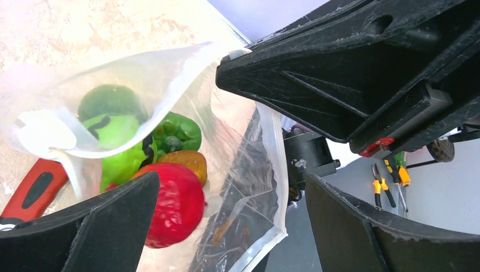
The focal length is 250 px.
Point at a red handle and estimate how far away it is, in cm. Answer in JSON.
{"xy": [45, 178], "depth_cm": 26.9}
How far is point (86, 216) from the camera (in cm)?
8.1
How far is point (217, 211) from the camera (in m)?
0.395
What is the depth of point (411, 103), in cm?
10.1
